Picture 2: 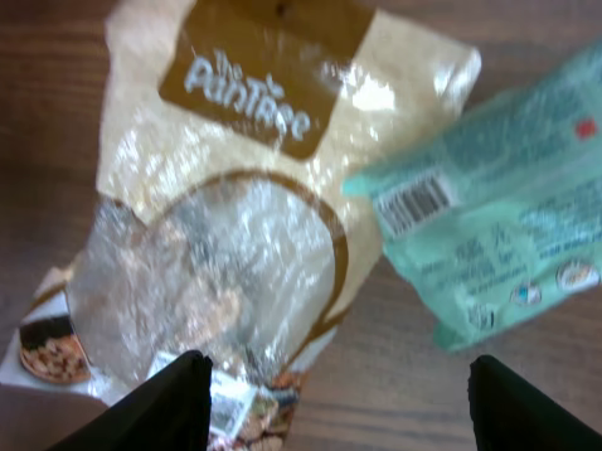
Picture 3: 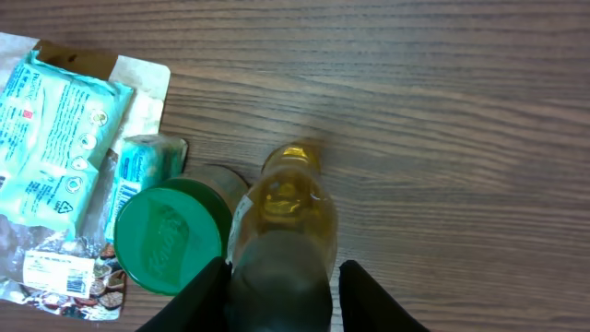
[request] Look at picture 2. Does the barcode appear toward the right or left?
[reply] right
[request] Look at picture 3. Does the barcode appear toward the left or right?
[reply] left
